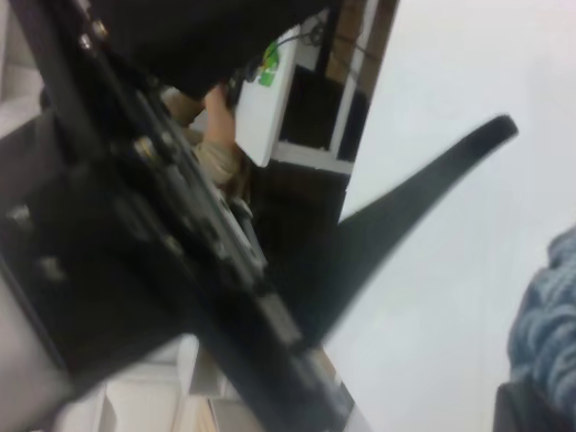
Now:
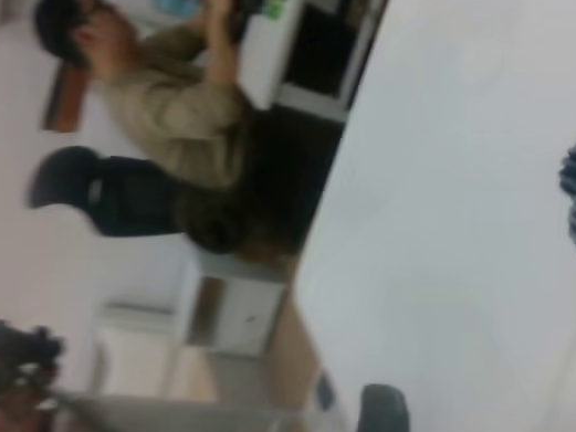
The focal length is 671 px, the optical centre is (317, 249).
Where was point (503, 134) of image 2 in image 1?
[481, 187]
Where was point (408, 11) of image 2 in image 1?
[396, 90]
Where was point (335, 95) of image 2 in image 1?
[327, 147]
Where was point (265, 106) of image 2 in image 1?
[264, 163]
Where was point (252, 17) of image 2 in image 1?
[245, 83]
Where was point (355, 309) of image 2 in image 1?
[372, 333]
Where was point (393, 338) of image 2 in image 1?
[407, 353]
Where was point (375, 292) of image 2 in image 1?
[388, 317]
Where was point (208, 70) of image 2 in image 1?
[206, 131]
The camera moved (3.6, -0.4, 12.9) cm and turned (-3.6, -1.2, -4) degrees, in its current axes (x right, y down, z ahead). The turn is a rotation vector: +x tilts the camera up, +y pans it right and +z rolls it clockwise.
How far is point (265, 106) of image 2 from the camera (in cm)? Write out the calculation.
Match in image 1: (264, 163)
Lens distortion: small
Corrected for the turn = (264, 163) rotated by (3.6, 1.2, 4) degrees = (285, 117)
Shift in x = 285 − 265 = 20 px
Pixels from centre = 285 − 317 = -32 px
Depth = (focal length × move right − pixels from centre × move ahead) / shift = (671 × 3.6 − (-32) × 12.9) / 20 = (2415.6 − (-412.8)) / 20 = 2828.4 / 20 = 141.4 cm
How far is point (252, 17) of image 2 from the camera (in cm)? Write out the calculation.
Match in image 1: (245, 83)
Lens distortion: small
Corrected for the turn = (245, 83) rotated by (3.6, 1.2, 4) degrees = (271, 34)
Shift in x = 271 − 252 = 19 px
Pixels from centre = 271 − 317 = -46 px
Depth = (focal length × move right − pixels from centre × move ahead) / shift = (671 × 3.6 − (-46) × 12.9) / 19 = (2415.6 − (-593.4)) / 19 = 3009 / 19 = 158.4 cm
